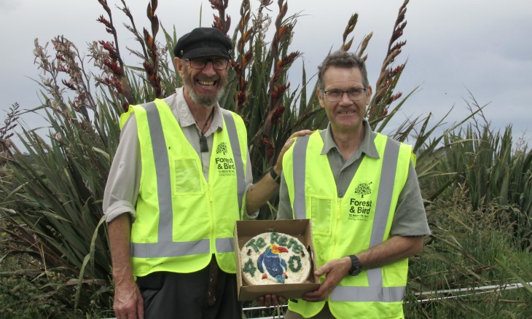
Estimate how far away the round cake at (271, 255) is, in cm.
258.6
